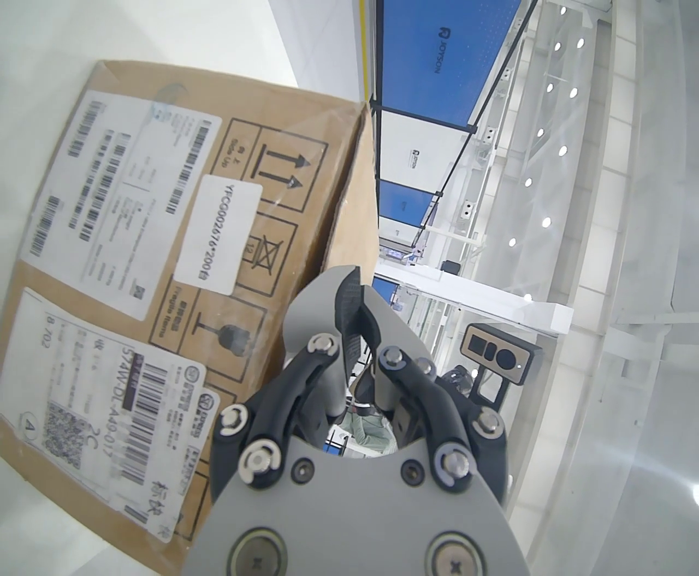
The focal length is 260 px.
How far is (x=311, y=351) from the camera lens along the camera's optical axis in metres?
0.087

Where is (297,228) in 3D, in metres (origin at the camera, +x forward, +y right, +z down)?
(0.107, -0.024, -0.025)

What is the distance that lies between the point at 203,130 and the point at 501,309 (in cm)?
470.2

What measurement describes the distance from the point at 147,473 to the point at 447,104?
3085 millimetres

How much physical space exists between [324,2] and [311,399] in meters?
2.038

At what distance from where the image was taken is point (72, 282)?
11.4 cm

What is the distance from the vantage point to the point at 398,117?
2.746 metres

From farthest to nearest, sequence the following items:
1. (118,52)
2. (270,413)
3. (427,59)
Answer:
1. (427,59)
2. (118,52)
3. (270,413)

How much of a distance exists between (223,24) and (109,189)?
0.619ft

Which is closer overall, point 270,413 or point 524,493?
point 270,413

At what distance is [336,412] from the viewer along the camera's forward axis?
9.5 cm

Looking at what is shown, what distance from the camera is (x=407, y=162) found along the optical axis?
3.376 metres

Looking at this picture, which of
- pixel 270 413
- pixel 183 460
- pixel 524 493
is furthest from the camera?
pixel 524 493

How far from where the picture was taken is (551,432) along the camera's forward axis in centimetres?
352.2

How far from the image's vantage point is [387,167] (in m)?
3.587

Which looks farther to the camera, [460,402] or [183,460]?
[183,460]

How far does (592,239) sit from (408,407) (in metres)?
5.133

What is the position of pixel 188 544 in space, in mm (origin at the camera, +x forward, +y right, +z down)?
(103, -73, 110)

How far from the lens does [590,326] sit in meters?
3.635

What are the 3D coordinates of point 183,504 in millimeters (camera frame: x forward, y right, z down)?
(104, -74, 92)

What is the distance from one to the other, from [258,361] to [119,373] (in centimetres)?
6.6

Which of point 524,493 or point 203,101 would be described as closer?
point 203,101

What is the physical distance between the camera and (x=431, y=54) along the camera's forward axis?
79.41 inches
